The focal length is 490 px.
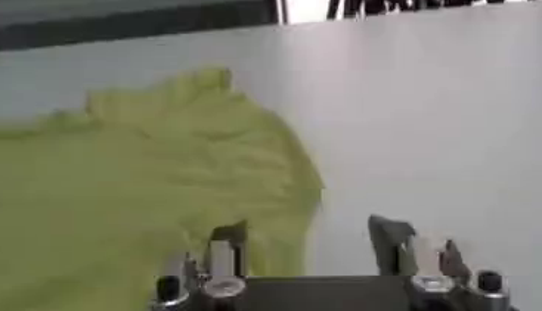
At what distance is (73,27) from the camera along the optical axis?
4.796ft

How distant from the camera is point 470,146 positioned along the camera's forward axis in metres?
0.365

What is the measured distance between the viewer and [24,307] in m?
0.287

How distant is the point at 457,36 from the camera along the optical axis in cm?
54.5

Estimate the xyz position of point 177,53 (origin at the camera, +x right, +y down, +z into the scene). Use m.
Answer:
(-0.112, -0.124, 0.595)

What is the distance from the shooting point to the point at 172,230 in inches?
12.85

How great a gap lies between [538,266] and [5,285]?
0.309 metres

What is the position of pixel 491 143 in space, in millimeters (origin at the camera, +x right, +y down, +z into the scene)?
(169, -9, 366)

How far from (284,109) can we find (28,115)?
0.258 meters

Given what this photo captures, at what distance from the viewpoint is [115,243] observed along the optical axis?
12.75 inches

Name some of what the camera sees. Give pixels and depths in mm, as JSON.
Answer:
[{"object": "clothes", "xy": [15, 205], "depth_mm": 374}]

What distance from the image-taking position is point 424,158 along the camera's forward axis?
0.360 meters

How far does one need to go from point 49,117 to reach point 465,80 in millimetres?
402

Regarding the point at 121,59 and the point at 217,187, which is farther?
the point at 121,59

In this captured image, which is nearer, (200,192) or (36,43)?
(200,192)

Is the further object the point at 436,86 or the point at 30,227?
the point at 436,86

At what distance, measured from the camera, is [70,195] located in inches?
14.79

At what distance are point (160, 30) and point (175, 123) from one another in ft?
3.596
